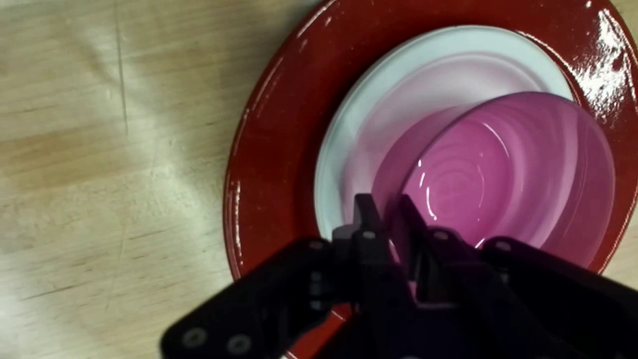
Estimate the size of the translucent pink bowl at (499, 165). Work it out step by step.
Actual size ≈ 12.8 cm
Edges: (390, 149), (613, 188)
Size in the image = sqrt((613 - 390)^2 + (188 - 149)^2) = 226 px
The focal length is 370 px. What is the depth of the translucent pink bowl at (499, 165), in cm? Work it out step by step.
Distance = focal length * actual size / size in the image = 370 * 12.8 / 226 = 21.0 cm
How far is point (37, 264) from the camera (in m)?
0.178
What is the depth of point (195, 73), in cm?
17.2
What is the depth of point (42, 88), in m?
0.158
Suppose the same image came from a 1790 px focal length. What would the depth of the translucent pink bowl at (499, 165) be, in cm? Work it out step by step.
Distance = focal length * actual size / size in the image = 1790 * 12.8 / 226 = 101.4 cm
